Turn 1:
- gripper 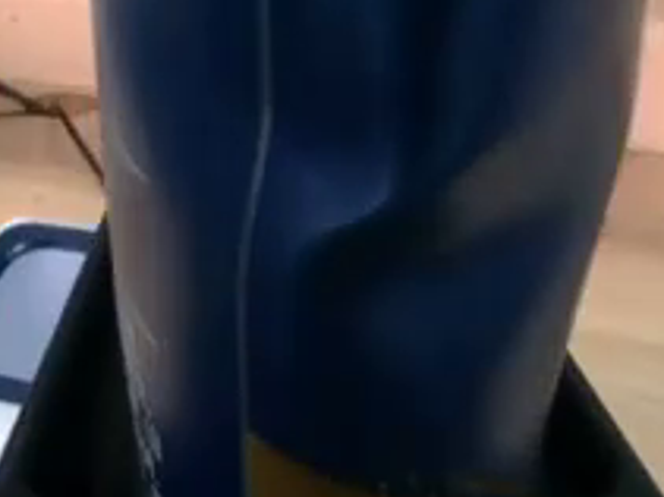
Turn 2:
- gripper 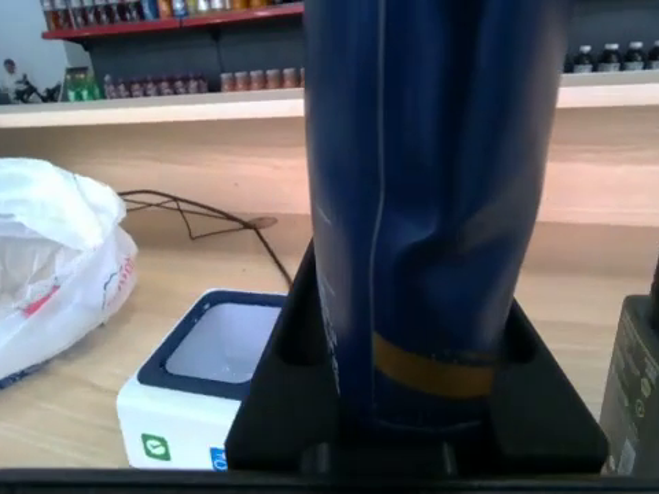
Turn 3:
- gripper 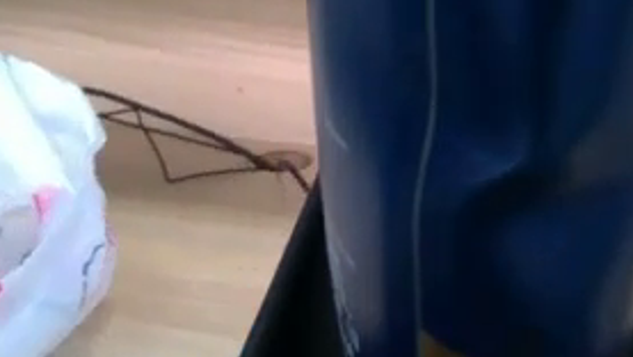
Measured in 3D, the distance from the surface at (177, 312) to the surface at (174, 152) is 9 in.
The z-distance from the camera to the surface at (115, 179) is 24 in.
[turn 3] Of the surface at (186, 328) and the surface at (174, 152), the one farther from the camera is the surface at (174, 152).
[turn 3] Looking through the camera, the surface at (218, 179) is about 24 in away.
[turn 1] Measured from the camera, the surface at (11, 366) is 12 in away.
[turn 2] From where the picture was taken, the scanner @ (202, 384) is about 10 in away.
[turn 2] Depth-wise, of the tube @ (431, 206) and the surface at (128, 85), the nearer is the tube @ (431, 206).
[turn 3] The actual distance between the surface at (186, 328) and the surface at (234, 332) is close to 1 in.
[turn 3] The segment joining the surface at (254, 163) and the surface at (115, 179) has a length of 4 in.
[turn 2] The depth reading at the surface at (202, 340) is 12 in.
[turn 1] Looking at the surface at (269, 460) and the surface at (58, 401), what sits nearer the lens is the surface at (269, 460).
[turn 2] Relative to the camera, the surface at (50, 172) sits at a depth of 19 in.
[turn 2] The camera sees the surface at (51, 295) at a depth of 15 in.
